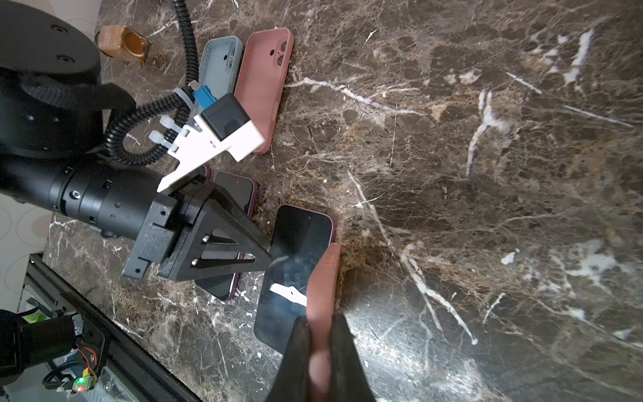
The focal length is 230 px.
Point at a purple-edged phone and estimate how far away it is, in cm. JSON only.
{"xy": [304, 229], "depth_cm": 24.2}
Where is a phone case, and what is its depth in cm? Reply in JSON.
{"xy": [269, 48], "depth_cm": 29.9}
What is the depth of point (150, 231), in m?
0.16
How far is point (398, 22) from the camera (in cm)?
23.2
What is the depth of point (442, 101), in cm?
20.6
